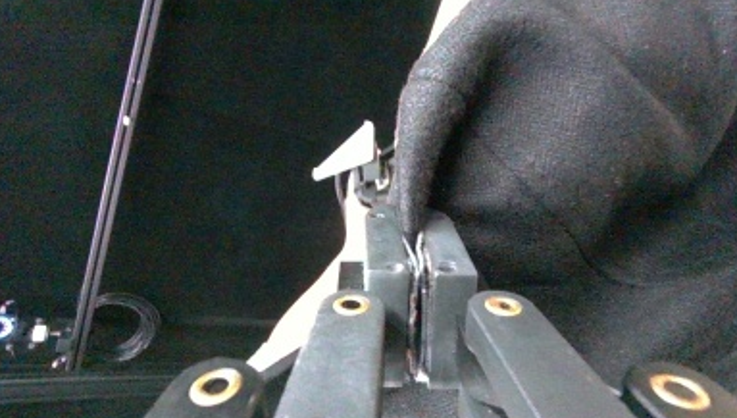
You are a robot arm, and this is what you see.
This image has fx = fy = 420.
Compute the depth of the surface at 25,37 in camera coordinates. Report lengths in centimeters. 94.6
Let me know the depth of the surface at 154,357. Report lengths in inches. 52.4
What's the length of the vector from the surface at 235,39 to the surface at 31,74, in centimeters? 48.1
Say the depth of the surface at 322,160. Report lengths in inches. 53.8
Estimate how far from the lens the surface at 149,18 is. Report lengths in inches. 39.6
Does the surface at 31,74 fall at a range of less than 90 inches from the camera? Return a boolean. True
